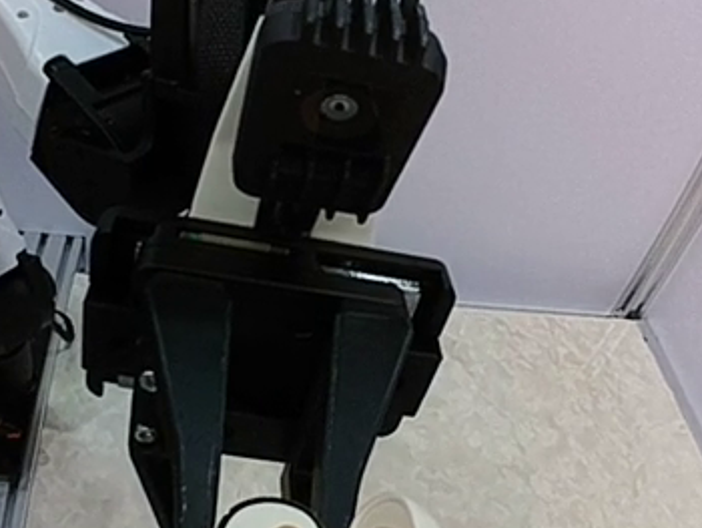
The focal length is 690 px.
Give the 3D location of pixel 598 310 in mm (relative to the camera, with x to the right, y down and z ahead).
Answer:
(354, 65, 933)

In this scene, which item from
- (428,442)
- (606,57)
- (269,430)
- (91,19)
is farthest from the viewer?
(606,57)

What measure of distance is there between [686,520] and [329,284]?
2.091 ft

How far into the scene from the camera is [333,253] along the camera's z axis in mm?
188

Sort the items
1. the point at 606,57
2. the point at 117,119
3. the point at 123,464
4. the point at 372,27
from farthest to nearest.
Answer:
the point at 606,57 → the point at 123,464 → the point at 117,119 → the point at 372,27

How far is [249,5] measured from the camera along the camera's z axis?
0.675 ft

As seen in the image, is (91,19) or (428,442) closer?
(91,19)

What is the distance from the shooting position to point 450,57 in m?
0.649

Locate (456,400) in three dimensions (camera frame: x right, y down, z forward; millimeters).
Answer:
(109, 138, 686)

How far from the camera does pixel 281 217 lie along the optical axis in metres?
0.179

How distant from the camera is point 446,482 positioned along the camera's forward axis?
1.977ft

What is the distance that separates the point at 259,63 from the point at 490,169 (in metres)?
0.649

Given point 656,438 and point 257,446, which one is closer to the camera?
point 257,446

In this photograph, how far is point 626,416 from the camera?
0.725m

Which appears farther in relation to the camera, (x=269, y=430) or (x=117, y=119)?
(x=117, y=119)

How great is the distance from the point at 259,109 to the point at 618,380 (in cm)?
74.4

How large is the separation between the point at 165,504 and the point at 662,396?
752 mm

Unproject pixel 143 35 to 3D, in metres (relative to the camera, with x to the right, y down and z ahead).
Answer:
(-0.096, -0.109, 0.301)

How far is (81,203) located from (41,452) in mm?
333

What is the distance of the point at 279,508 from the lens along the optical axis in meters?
0.119

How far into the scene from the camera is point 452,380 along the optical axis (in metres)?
0.705

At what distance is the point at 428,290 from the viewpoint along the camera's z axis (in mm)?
196

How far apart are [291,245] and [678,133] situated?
720 millimetres
